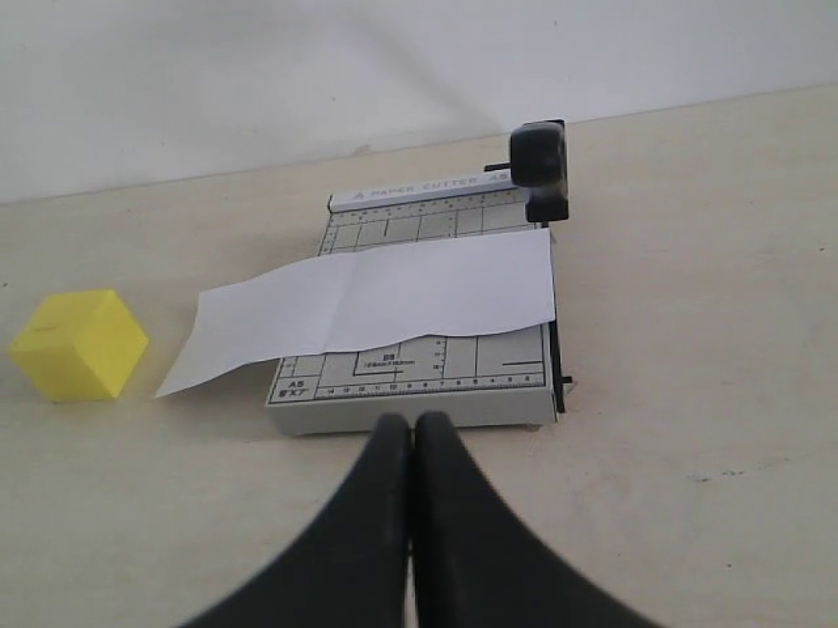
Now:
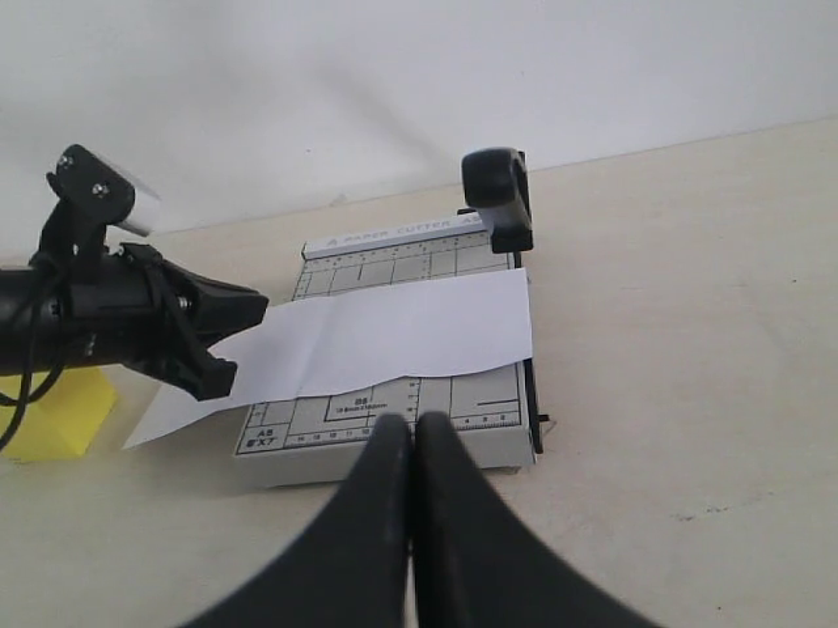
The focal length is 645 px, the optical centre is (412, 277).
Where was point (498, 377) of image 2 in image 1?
[522, 338]
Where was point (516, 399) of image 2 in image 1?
[540, 361]
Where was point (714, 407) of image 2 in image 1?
[734, 373]
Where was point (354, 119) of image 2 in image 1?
[380, 68]
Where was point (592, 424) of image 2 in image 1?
[613, 386]
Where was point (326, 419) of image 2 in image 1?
[355, 373]
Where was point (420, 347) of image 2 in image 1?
[447, 306]
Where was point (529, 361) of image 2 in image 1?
[554, 323]
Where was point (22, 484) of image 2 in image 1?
[61, 423]
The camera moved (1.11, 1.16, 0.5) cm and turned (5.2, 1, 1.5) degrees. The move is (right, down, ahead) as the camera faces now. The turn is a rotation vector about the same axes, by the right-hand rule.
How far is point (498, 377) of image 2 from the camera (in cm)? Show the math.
Match in image 1: (522, 338)
Lens distortion: small
With the camera's turn undone = (522, 338) rotated by (-5.2, -1, -1.5) degrees = (514, 395)
Disparity in y = 395 − 377 = 18 px
Pixels from centre = 395 − 277 = 118 px
Depth = (focal length × move down − pixels from centre × move ahead) / disparity = (645 × 1.16 − 118 × 0.5) / 18 = (748.2 − 59) / 18 = 689.2 / 18 = 38.3 cm
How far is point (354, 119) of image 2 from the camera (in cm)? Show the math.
Match in image 1: (380, 68)
Lens distortion: small
With the camera's turn undone = (380, 68) rotated by (-5.2, -1, -1.5) degrees = (365, 132)
Disparity in y = 132 − 119 = 13 px
Pixels from centre = 132 − 277 = -145 px
Depth = (focal length × move down − pixels from centre × move ahead) / disparity = (645 × 1.16 − (-145) × 0.5) / 13 = (748.2 − (-72.5)) / 13 = 820.7 / 13 = 63.1 cm
